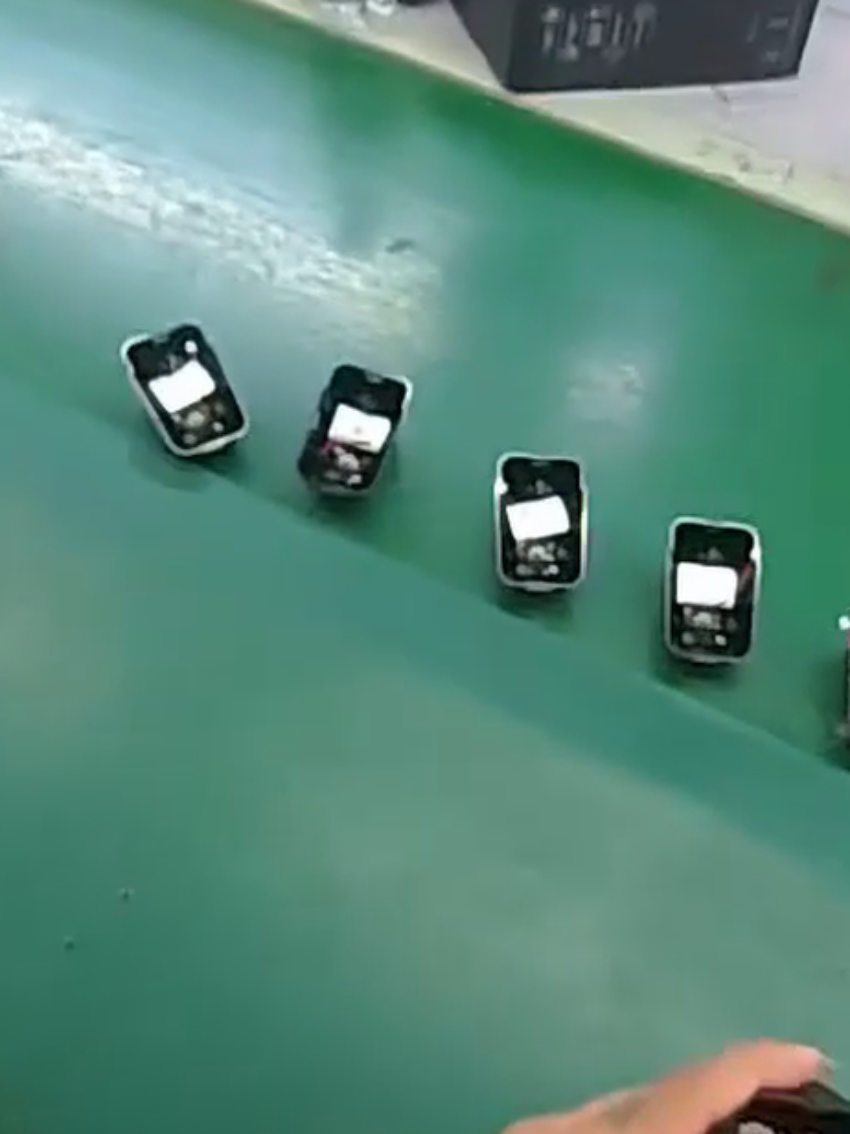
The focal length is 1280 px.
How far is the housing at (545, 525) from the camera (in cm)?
63.3
